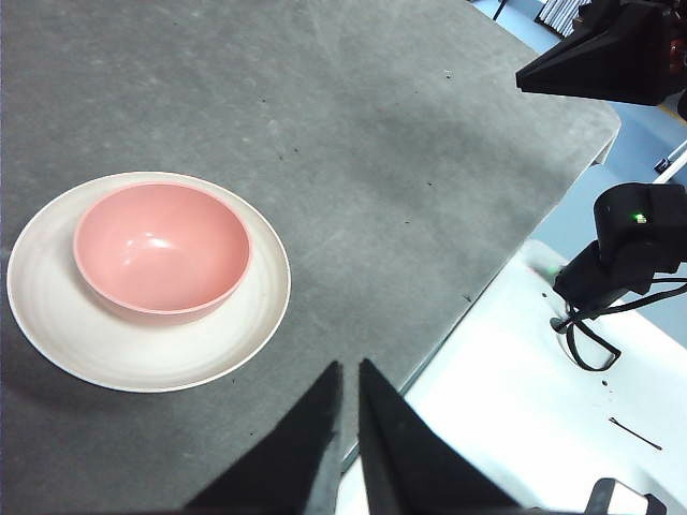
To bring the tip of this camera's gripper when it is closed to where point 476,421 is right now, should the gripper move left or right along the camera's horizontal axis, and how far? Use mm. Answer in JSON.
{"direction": "right", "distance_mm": 107}

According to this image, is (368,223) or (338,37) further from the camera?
(338,37)

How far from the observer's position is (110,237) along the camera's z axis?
1.265 ft

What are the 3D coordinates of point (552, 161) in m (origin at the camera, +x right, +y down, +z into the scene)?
(0.294, -0.142, 0.719)

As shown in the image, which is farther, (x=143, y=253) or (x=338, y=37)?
(x=338, y=37)

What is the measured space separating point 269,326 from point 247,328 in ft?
0.060

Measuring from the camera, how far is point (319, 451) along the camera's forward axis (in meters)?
0.083

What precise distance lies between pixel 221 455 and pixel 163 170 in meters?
0.274

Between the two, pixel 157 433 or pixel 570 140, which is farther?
pixel 570 140

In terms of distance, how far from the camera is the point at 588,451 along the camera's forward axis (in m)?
0.442

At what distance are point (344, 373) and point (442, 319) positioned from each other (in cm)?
12.4

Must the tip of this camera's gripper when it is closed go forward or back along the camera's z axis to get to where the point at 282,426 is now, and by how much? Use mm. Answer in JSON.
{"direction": "back", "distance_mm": 34}

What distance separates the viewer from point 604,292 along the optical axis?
498 mm

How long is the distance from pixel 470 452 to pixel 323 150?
13.86 inches

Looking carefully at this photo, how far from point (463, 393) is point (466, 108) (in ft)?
1.491

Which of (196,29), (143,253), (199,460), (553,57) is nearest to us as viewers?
(553,57)

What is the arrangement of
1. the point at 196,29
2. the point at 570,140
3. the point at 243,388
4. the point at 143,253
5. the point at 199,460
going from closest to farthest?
the point at 199,460 < the point at 243,388 < the point at 143,253 < the point at 196,29 < the point at 570,140

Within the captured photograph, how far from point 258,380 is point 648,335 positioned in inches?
17.61

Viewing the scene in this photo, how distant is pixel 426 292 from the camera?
49.0 cm

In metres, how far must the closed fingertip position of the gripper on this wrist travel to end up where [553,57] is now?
0.246

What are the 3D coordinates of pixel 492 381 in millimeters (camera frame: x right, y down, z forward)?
(130, 114, 453)

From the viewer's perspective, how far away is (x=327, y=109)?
24.11 inches

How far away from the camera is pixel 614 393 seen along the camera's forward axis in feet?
1.612

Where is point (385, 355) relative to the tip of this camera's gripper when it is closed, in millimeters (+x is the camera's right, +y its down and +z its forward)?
(29, 57, 308)

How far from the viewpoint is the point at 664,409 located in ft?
1.642

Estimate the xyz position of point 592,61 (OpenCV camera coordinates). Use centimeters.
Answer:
(13.5, -11.0, 27.4)

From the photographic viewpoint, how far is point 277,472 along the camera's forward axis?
0.075 meters
